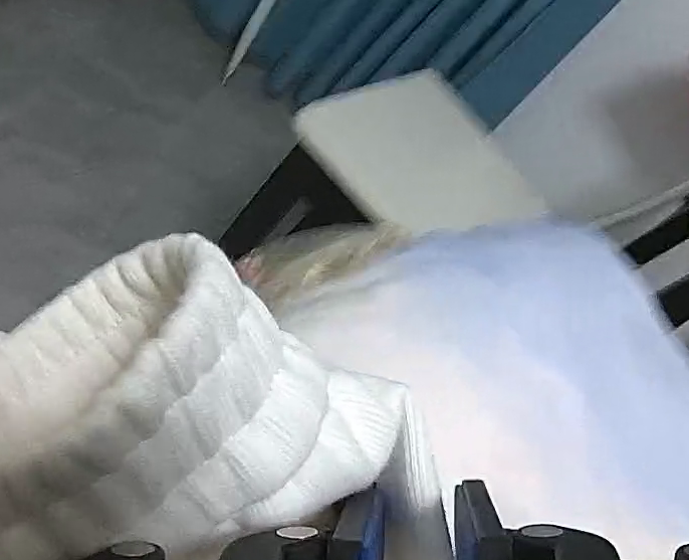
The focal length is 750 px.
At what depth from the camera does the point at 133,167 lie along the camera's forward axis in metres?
1.36

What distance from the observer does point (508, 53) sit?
1.54 metres

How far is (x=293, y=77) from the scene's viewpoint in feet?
5.79

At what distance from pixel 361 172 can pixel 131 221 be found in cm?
51.2

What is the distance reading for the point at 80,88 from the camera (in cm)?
139.5

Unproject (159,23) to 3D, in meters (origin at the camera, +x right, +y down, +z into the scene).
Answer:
(-0.450, -0.610, 1.692)

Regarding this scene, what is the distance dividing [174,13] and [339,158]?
105.4 centimetres

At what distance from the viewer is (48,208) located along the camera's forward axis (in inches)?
46.52

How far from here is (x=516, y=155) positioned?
165.0 cm

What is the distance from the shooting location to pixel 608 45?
4.843ft

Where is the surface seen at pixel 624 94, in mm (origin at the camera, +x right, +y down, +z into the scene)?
(581, -399, 1481)

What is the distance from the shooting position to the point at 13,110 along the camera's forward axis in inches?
49.37

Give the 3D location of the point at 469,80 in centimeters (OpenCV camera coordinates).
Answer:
(26.7, -43.8, 159.7)

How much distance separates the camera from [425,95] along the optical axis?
1211mm
